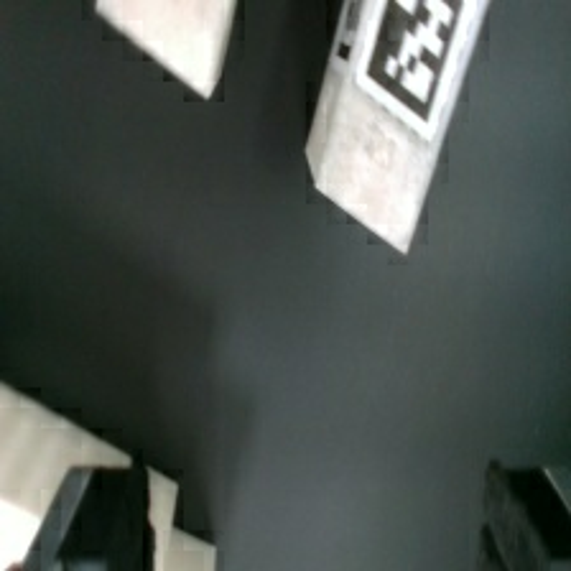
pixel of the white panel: x=31, y=447
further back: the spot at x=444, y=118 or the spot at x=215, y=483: the spot at x=215, y=483
